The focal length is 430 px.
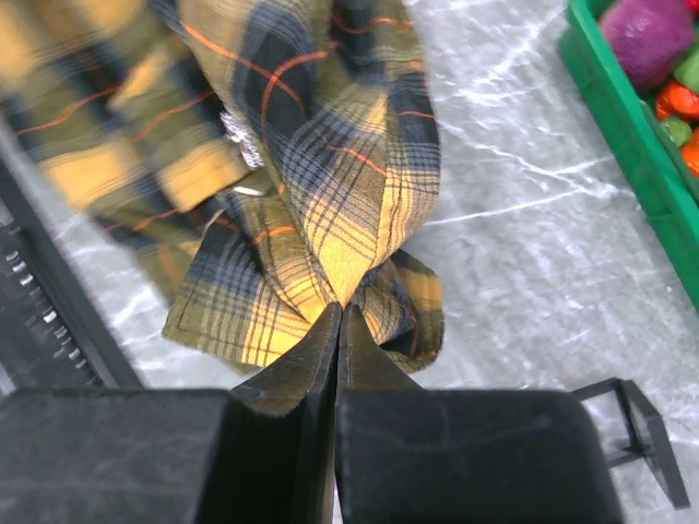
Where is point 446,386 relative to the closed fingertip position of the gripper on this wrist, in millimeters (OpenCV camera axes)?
(82, 92, 224)

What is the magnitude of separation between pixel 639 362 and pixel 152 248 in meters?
0.423

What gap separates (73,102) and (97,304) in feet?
0.552

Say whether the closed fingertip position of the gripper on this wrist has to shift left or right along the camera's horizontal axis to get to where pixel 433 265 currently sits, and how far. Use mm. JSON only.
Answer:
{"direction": "right", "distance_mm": 70}

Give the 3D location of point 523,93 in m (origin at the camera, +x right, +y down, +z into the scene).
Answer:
(0.145, -0.146, 0.373)

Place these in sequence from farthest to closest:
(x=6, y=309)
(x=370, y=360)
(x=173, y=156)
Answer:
1. (x=6, y=309)
2. (x=173, y=156)
3. (x=370, y=360)

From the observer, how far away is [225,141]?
33.5 cm

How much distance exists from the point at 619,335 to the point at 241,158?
0.353m

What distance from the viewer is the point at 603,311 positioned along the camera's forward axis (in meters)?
0.373

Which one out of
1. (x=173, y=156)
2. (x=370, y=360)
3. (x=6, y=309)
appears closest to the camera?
(x=370, y=360)

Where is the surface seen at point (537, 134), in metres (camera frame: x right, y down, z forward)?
(0.157, -0.109, 0.373)

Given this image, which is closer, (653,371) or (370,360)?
(370,360)

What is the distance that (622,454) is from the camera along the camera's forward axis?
1.201ft

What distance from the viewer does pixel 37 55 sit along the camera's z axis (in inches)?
13.07

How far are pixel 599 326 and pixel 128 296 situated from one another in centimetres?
41.3

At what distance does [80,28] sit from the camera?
0.336m

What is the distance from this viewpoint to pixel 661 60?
315 mm

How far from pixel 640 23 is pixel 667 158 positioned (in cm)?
10.1

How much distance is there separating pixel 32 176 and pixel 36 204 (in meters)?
0.025

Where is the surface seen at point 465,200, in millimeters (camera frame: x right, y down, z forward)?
(94, -52, 373)

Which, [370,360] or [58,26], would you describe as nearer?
[370,360]

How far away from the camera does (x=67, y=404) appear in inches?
1.32

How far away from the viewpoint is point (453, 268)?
1.225 ft

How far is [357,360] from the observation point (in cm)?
9.3

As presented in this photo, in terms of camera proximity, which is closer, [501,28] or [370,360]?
[370,360]

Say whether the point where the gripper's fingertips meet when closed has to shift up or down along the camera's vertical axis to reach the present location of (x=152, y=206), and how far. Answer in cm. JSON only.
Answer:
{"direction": "up", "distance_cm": 6.0}

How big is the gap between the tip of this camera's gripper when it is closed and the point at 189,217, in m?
0.229
